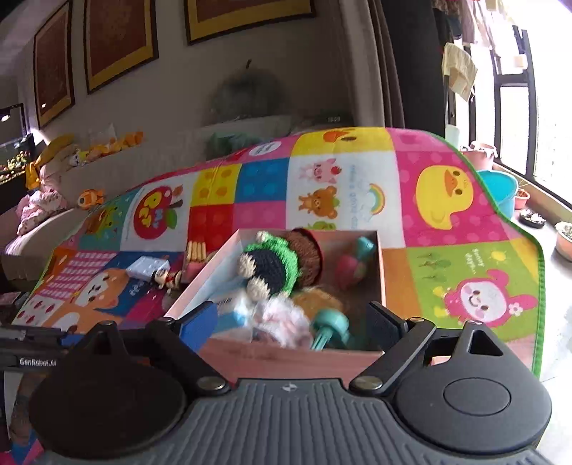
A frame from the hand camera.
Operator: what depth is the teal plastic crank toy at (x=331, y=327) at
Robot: 205 millimetres.
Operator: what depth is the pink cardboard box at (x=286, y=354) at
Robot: 182 millimetres.
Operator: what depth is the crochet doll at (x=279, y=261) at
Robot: 268 millimetres.
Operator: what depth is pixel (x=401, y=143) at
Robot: 448 millimetres.
